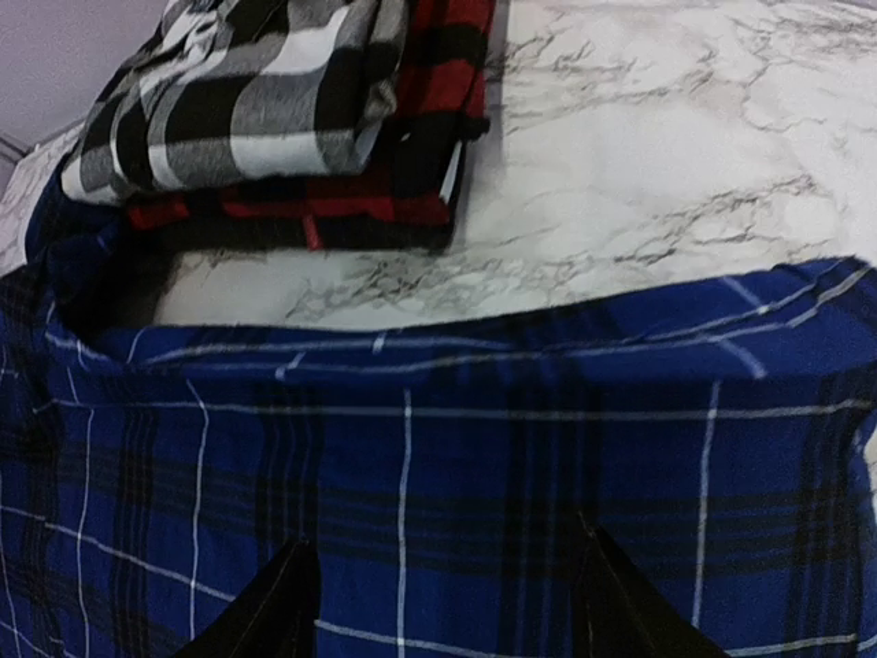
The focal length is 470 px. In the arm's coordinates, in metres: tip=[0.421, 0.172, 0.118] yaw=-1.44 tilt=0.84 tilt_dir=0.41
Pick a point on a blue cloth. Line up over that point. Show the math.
Blue cloth: at (695, 417)
Spot straight below the gripper: (500, 527)
Error right in the picture ≈ 0.082 m
Error up in the picture ≈ 0.038 m
Picture right, in the arm's axes = (cos(yaw), sin(yaw)) = (cos(-1.44), sin(-1.44)) = (0.130, -0.991)
Picture up, in the arm's axes = (-sin(yaw), cos(yaw)) = (0.991, 0.130)
Move = error right × picture right + error up × picture up = 0.082 × (0.130, -0.991) + 0.038 × (0.991, 0.130) = (0.048, -0.076) m
Goal = tip + move = (0.421, 0.172) + (0.048, -0.076) = (0.469, 0.096) m
Length of the move = √(0.048² + (-0.076)²) = 0.090 m
Already lined up (within 0.02 m)? 0.090 ≥ 0.02, so no
